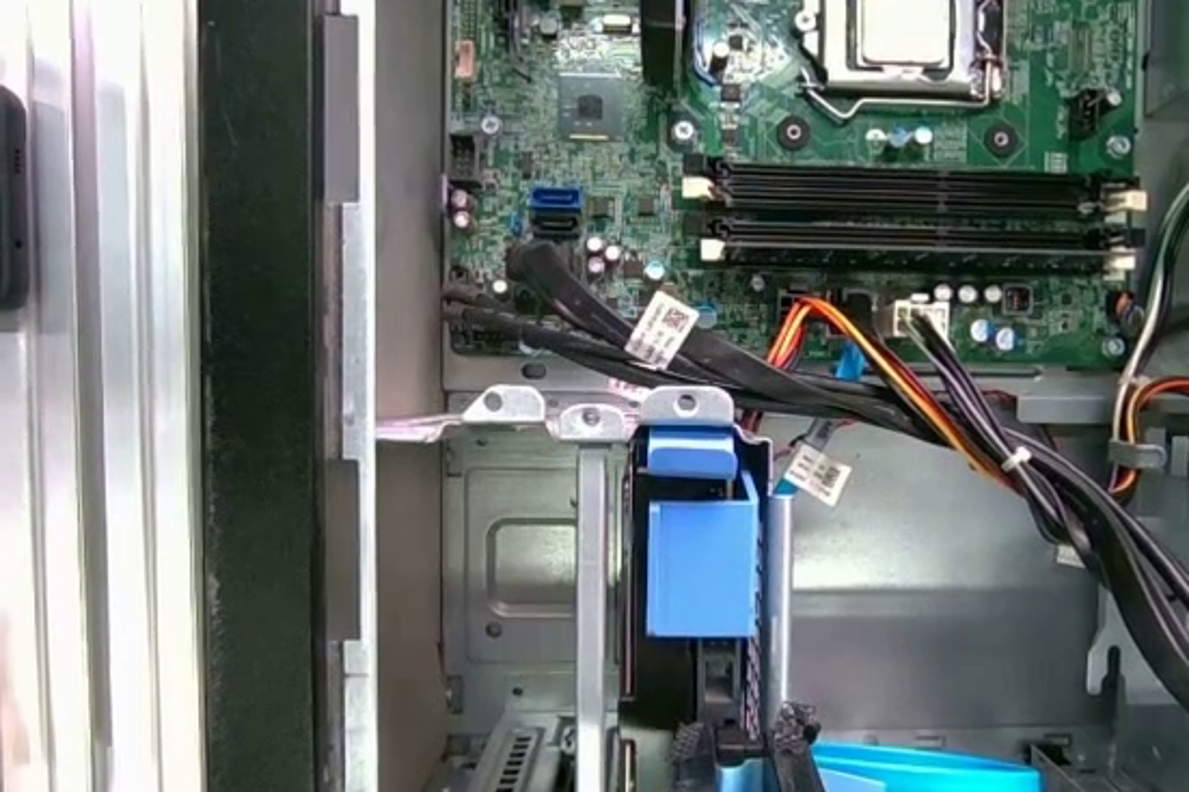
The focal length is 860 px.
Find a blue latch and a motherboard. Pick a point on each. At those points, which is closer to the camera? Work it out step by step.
Blue latch: pixel (913, 780), depth ≈ 16.3 cm
Motherboard: pixel (749, 104), depth ≈ 30.0 cm
Compare the depths: 16.3 < 30.0
Closer: blue latch
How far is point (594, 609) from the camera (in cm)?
16.5
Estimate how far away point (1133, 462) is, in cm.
28.4
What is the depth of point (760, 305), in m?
0.30
